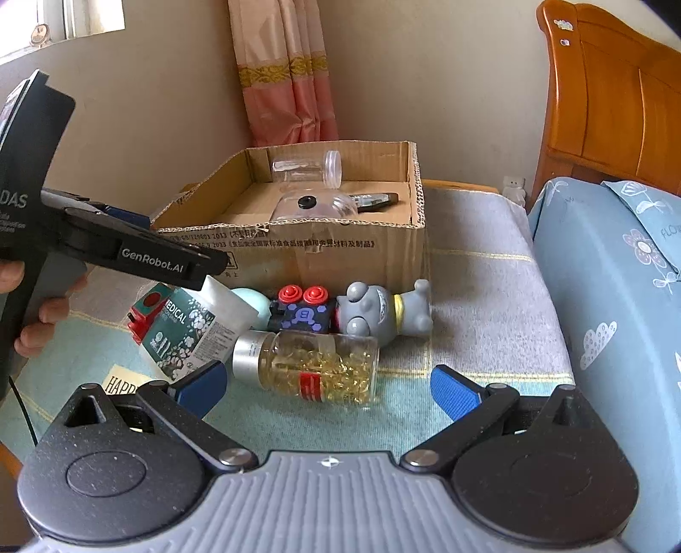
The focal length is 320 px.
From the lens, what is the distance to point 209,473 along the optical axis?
5.5 cm

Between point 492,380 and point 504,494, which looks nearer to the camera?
point 504,494

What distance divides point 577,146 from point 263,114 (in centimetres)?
90.6

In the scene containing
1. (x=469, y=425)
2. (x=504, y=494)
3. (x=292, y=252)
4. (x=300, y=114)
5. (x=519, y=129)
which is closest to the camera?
(x=504, y=494)

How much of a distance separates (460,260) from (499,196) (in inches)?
7.34

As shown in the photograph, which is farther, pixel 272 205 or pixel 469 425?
pixel 272 205

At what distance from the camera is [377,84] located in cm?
87.1

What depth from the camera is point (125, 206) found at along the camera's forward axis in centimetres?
45.5

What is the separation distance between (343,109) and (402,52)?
11.45 inches

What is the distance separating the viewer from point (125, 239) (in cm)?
12.1

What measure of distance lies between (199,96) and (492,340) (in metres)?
0.740

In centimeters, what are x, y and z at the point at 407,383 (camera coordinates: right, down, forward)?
(5.2, 6.4, 21.1)

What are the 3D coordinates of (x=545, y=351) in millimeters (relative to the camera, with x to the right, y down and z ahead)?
(174, 49, 214)

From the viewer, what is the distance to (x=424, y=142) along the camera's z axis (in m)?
0.974

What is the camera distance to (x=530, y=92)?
732 mm

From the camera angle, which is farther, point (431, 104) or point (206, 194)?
point (431, 104)

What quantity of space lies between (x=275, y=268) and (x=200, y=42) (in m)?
0.667

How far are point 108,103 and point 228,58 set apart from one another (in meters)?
0.419

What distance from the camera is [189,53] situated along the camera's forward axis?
496 mm

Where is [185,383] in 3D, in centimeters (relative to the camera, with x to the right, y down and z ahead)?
(-5.0, 3.1, 9.7)

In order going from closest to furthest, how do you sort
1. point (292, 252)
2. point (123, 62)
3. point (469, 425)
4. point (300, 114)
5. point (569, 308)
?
1. point (469, 425)
2. point (292, 252)
3. point (123, 62)
4. point (569, 308)
5. point (300, 114)

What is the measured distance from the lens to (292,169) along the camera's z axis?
0.418 meters

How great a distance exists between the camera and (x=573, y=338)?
0.542m
